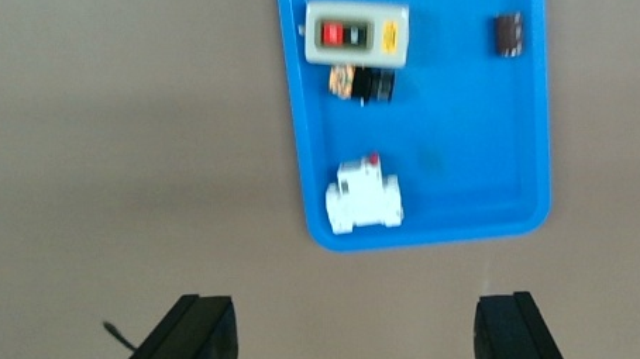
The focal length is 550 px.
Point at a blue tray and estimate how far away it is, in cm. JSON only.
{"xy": [463, 128], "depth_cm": 59.7}
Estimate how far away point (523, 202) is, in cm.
60.5
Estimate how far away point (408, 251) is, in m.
0.628
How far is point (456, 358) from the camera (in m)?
0.661
